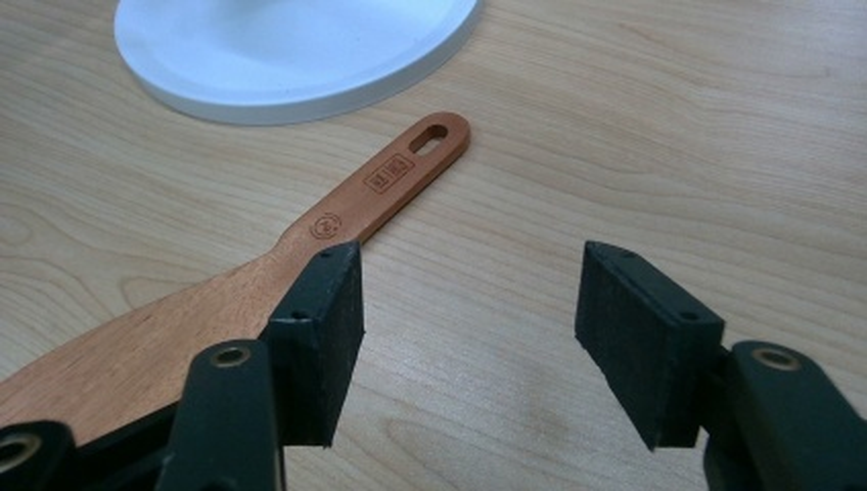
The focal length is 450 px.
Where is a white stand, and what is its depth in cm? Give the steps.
Location: (248, 62)
Opposite edges: (127, 62), (442, 62)
Size in pixels = 442 − 127 = 315 px
Actual size ≈ 16.0 cm
Depth = focal length × actual size ÷ size in pixels = 450 × 16.0 ÷ 315 = 22.9 cm
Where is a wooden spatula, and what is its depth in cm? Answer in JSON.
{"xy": [109, 377], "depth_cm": 14.3}
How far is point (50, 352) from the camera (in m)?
0.15
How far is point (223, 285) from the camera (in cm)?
15.8
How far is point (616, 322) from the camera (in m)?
0.08
